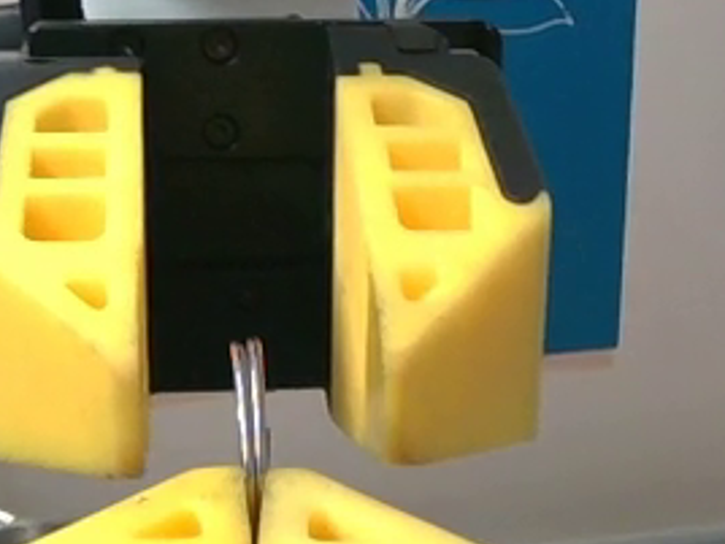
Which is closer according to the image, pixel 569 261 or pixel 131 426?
pixel 131 426

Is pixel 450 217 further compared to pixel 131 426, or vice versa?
pixel 450 217

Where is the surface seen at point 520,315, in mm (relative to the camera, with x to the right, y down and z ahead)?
(19, 5, 134)

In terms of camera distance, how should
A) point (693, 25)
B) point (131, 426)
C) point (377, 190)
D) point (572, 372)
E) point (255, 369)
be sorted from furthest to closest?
1. point (572, 372)
2. point (693, 25)
3. point (255, 369)
4. point (377, 190)
5. point (131, 426)

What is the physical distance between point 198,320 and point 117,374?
7.8 centimetres

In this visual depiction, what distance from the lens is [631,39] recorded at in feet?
2.559

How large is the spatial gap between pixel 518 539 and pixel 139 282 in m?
0.840

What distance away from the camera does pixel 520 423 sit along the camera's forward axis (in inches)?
5.41

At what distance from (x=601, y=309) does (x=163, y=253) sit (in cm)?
70.5

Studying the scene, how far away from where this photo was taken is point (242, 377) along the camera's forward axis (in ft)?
0.623

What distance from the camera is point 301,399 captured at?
0.816 meters

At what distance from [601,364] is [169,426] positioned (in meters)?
0.341

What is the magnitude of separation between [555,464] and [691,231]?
0.215 meters

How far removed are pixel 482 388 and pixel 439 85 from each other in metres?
0.053

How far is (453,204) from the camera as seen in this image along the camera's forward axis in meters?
0.141

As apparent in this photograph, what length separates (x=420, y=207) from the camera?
140 mm

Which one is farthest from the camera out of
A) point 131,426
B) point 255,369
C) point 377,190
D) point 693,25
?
point 693,25

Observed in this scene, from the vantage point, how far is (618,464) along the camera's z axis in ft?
2.990

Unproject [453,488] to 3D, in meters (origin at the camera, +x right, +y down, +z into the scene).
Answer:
(0.070, 0.170, 0.885)

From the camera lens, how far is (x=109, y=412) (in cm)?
11.2

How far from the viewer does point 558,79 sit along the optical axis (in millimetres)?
778

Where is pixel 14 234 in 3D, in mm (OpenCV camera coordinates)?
(-41, -4, 124)

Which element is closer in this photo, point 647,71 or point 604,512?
point 647,71
